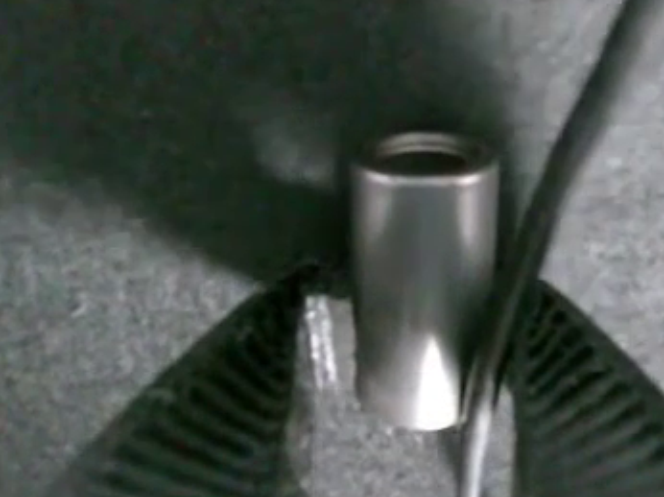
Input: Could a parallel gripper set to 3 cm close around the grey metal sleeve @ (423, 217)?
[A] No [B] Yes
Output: [B]
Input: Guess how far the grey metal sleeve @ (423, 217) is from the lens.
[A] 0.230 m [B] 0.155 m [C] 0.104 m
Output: [C]
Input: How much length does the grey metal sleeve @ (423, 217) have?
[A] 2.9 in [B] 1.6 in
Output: [B]
